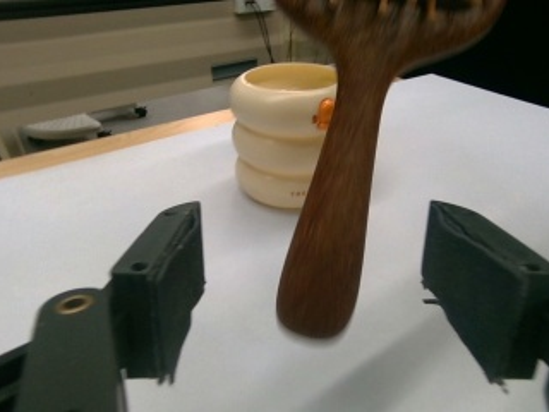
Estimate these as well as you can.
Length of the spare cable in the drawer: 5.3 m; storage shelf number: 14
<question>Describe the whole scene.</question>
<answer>A dark brown wooden utensil with a pronged end is in front of the camera, between two black gripper fingers. Behind it, a cream container with rounded, stacked rings and a small orange detail sits on a white tabletop. Part of a room with a beige wall and a hanging cable is visible in the background.</answer>
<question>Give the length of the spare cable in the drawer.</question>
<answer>5.3 m</answer>
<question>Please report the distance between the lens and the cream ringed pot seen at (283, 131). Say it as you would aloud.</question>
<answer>twenty-seven centimetres</answer>
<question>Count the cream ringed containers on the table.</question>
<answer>There is one cream ringed container.</answer>
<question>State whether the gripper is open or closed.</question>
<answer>The gripper is open.</answer>
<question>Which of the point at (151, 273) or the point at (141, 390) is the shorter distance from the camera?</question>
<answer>the point at (151, 273)</answer>
